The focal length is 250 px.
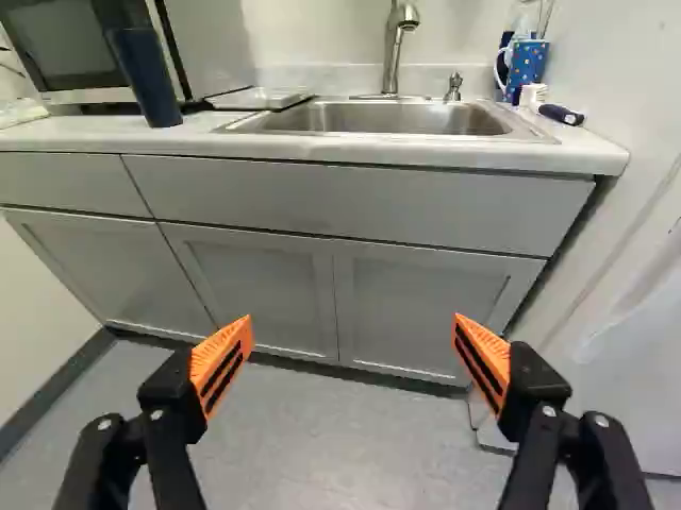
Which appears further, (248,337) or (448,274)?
(448,274)

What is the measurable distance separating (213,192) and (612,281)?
74.4cm

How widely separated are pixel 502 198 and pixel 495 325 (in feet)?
1.200

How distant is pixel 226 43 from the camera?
0.728 metres

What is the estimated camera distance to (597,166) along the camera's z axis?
15.24 inches

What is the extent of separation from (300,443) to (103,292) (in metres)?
0.912

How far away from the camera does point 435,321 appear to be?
0.691 m

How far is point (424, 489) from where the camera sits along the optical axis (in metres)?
0.715

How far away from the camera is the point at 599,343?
0.414 meters

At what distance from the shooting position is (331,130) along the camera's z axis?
85.5 centimetres

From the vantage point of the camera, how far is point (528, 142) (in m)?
0.409

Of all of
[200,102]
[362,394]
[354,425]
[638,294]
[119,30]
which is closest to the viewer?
[638,294]

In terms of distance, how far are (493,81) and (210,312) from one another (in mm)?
1213

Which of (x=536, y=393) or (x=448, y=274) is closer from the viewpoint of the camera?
(x=536, y=393)

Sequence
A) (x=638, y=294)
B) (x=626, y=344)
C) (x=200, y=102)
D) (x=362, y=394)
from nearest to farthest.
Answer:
(x=638, y=294) < (x=626, y=344) < (x=200, y=102) < (x=362, y=394)

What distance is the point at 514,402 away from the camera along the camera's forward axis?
0.112m

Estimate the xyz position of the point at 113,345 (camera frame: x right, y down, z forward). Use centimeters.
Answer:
(-104.4, 35.2, 109.8)

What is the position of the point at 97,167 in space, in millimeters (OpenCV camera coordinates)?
(-570, -223, 557)

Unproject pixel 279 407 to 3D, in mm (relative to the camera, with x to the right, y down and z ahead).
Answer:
(-250, 501, 895)

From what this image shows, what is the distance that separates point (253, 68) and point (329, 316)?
91.5 centimetres

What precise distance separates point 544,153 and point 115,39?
2.538 feet

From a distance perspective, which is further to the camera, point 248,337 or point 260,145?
point 260,145

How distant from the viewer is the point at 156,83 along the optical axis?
1.633ft
